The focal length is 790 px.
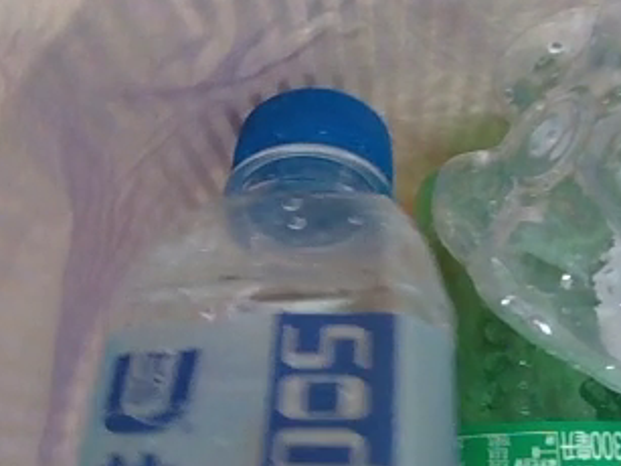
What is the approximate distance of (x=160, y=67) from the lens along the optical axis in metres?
0.127

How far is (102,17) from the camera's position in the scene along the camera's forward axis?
4.31 inches

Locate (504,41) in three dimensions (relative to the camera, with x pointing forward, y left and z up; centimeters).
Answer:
(14.7, -3.3, 3.3)

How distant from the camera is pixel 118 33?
114mm

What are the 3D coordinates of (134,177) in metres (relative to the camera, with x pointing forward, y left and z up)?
(0.140, 0.031, 0.010)

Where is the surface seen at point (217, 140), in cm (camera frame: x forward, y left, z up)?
(14.8, 1.8, 1.7)

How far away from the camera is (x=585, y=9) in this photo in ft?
0.453

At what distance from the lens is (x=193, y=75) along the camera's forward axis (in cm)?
13.2

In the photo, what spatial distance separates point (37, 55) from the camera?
0.104 m

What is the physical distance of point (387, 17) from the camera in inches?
5.52

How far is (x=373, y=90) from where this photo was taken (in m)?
0.156

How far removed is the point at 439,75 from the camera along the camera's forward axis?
6.13 inches
